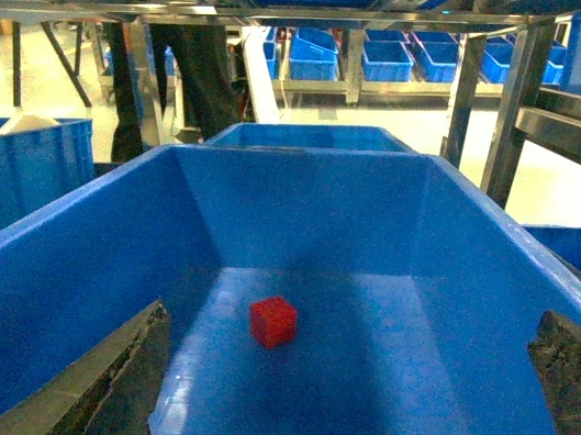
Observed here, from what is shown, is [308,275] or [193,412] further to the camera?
[308,275]

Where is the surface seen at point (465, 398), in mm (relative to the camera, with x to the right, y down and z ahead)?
(147, 153, 361)

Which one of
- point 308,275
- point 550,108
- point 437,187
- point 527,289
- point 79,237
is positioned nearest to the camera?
point 527,289

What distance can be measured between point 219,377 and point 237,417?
0.176 feet

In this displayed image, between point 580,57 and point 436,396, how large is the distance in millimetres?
765

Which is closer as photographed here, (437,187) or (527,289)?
(527,289)

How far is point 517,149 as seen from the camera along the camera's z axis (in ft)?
2.832

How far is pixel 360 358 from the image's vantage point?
1.423 feet

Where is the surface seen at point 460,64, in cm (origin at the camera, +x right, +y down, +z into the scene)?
(33.5, -30.1, 85.1)

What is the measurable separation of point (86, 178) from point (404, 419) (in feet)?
2.737

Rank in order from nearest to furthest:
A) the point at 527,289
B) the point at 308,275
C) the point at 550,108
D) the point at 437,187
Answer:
the point at 527,289, the point at 437,187, the point at 308,275, the point at 550,108

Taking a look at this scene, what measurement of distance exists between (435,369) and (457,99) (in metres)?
0.628

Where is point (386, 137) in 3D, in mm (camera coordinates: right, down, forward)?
(183, -151, 833)

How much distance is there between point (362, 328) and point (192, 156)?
0.293 m

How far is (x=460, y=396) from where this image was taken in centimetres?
37.3

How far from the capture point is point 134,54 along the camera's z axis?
2.873 feet

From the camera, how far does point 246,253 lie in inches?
23.49

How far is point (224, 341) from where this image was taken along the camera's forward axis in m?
0.461

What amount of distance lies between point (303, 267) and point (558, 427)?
51.1cm

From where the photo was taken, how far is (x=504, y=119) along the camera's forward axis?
0.852 metres

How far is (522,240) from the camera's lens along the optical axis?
287 mm

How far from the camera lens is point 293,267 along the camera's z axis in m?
0.597

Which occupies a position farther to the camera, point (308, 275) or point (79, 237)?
point (308, 275)
